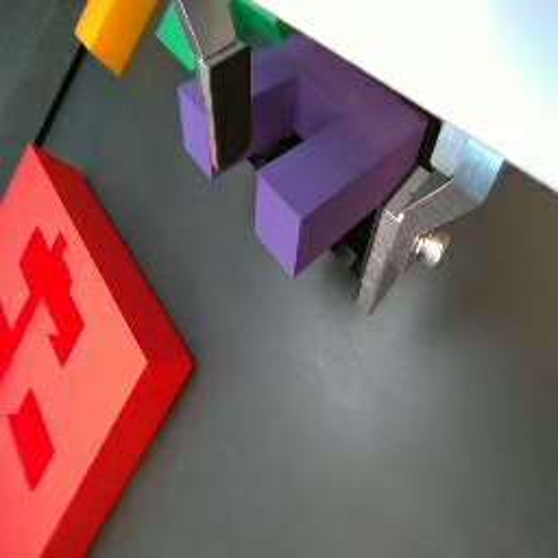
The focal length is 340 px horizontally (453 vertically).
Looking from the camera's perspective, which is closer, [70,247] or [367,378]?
[367,378]

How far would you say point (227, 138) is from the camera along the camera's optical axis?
0.169 meters

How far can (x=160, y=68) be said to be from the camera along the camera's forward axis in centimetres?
33.9

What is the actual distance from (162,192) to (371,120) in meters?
0.203

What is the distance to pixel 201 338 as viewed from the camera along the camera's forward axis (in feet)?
0.897

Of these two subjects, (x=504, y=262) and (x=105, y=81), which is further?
(x=105, y=81)

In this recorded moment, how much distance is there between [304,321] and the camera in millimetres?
238

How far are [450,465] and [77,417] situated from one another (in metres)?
0.249

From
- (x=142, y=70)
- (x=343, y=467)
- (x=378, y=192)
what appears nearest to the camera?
(x=378, y=192)

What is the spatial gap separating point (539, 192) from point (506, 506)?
128 millimetres

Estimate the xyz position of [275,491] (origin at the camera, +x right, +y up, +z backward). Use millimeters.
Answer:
(2, -107, -231)

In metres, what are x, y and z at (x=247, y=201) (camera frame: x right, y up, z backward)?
(-0.020, 0.048, -0.272)

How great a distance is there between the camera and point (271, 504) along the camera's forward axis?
0.231 m

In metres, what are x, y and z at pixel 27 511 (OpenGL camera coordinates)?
(-0.188, -0.132, -0.259)

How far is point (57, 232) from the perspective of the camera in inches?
11.33

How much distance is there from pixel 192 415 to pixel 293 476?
89mm

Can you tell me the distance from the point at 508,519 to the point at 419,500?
4.2cm

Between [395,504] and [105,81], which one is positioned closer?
[395,504]

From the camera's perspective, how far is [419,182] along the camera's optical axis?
0.358 feet

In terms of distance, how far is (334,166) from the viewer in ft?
0.532

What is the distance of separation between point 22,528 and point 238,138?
0.904 ft

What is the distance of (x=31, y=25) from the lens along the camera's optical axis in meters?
0.379

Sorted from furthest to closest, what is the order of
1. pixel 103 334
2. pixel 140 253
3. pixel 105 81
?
pixel 105 81 → pixel 140 253 → pixel 103 334
